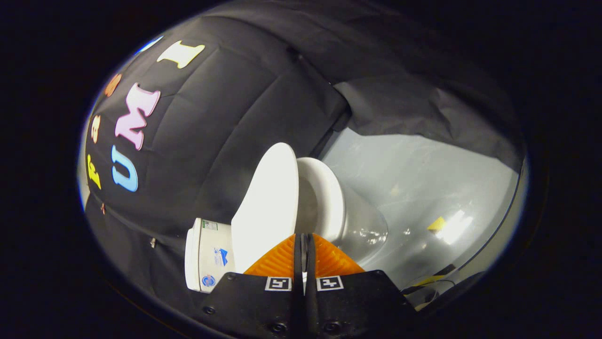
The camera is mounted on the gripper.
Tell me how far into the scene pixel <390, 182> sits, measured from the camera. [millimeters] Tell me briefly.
The z-distance from the camera to pixel <390, 182> is 466 mm.
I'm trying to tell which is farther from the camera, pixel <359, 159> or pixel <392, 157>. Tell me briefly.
Comparing pixel <392, 157> and pixel <359, 159>, the more distant object is pixel <359, 159>.
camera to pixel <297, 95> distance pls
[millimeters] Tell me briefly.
The distance from the camera to pixel <297, 95> is 646 mm.
